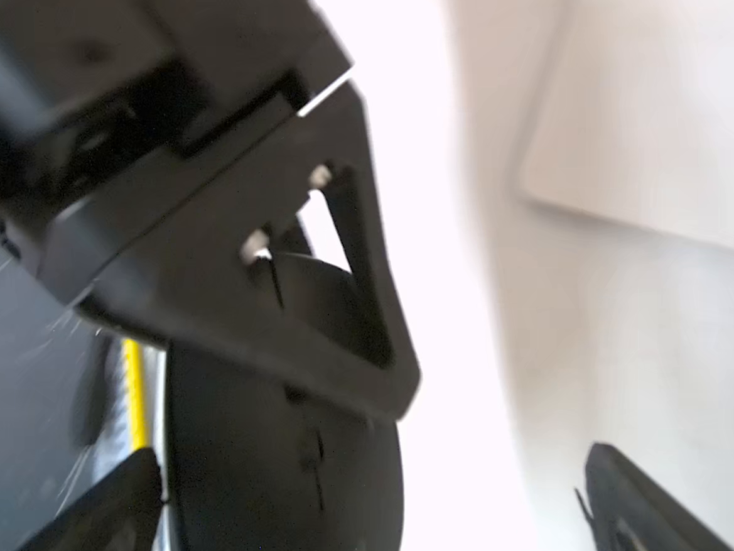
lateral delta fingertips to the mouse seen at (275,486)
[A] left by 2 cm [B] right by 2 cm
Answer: [A]
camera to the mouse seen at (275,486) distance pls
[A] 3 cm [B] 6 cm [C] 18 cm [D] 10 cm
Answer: [D]
